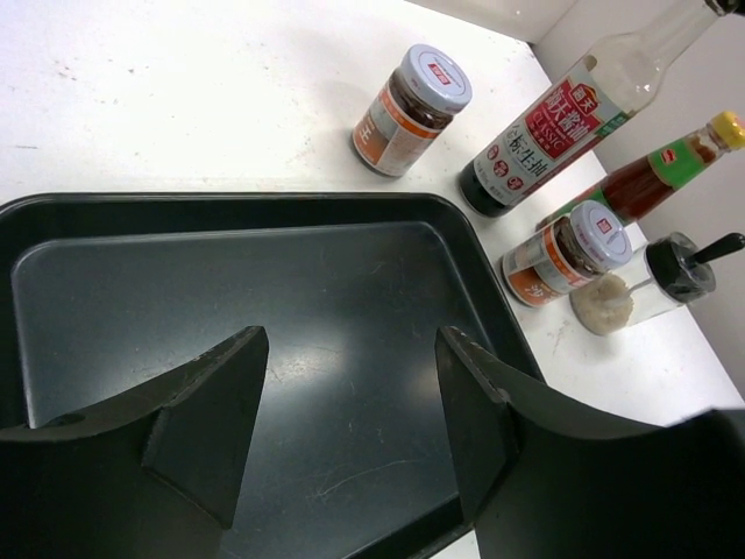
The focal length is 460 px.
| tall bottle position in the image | column 560, row 128 |
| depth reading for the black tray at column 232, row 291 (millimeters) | 286 |
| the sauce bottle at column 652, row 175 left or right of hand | right |
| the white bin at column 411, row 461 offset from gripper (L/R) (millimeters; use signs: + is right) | not in view |
